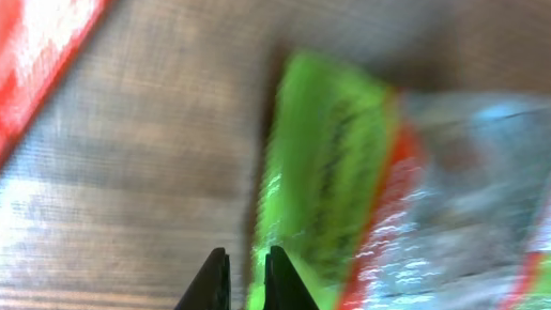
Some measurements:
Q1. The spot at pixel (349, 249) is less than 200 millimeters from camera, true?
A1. yes

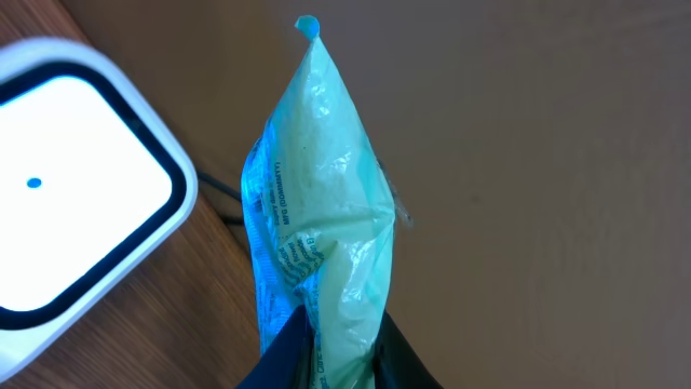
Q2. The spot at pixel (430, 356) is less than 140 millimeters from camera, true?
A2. no

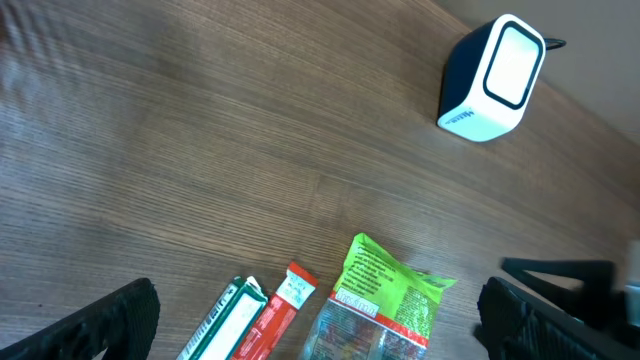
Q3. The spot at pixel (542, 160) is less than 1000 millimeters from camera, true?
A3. yes

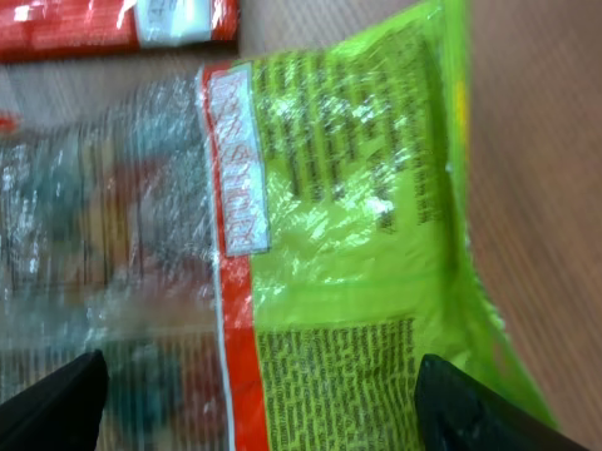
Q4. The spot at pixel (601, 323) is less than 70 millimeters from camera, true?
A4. no

